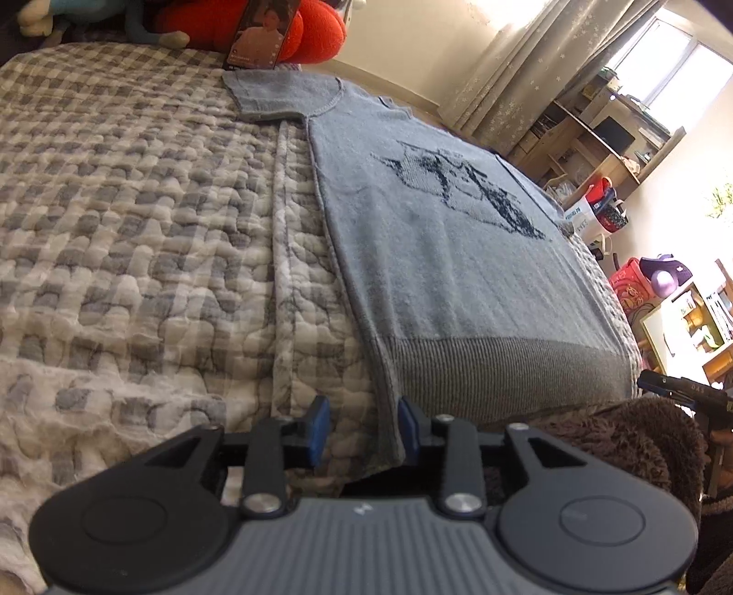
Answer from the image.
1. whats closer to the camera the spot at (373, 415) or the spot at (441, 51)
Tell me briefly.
The spot at (373, 415), it seems.
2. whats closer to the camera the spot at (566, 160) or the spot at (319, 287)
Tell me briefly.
The spot at (319, 287), it seems.
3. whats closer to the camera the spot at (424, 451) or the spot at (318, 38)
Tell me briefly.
The spot at (424, 451), it seems.
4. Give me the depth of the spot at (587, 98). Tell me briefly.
Approximately 73.3in.
